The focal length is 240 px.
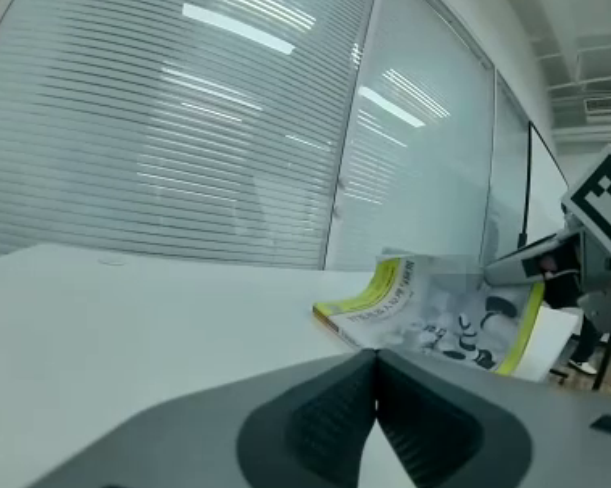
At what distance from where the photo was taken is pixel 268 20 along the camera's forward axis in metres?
0.564

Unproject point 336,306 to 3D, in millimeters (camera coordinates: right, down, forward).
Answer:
(44, 95, 360)

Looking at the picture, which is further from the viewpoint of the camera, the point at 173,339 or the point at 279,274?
the point at 279,274

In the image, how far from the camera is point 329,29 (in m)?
0.640

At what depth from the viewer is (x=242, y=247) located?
654 millimetres

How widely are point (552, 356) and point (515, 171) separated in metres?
1.739

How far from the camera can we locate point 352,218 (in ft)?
2.558

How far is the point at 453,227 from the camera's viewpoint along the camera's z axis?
1.034m

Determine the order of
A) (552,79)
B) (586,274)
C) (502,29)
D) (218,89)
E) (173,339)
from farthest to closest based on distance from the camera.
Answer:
(552,79) → (502,29) → (218,89) → (173,339) → (586,274)

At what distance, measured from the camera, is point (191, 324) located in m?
0.281

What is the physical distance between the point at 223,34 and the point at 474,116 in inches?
49.71

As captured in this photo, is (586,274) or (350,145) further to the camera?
(350,145)

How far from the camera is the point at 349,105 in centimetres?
71.5

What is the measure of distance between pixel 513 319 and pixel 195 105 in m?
0.740

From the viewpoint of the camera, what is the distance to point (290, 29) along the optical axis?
0.596 metres

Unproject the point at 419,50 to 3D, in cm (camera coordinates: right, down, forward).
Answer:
(45.7, -86.1, 80.1)

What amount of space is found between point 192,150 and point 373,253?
638 millimetres
